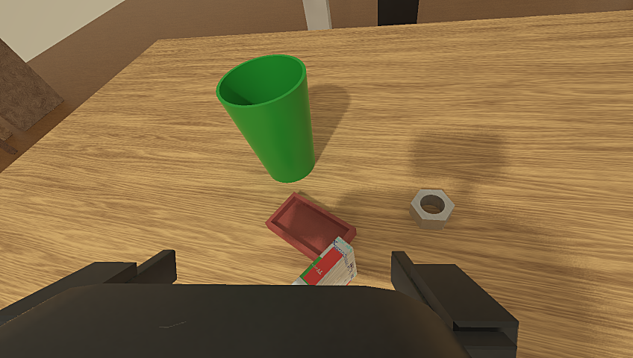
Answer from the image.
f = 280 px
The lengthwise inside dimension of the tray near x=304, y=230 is 6.9 centimeters.
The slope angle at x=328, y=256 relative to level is 0 degrees.
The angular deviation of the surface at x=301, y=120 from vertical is 6 degrees.
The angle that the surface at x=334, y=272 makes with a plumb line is 1 degree.
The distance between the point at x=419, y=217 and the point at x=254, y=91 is 20.3 centimeters.
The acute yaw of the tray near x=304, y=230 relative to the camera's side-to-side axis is 39 degrees.
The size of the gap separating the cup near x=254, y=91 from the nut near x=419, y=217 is 11.3 centimeters.
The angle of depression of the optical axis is 50 degrees.
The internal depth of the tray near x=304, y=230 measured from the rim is 0.8 centimeters.
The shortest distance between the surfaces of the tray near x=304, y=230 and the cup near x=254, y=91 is 2.2 centimeters.
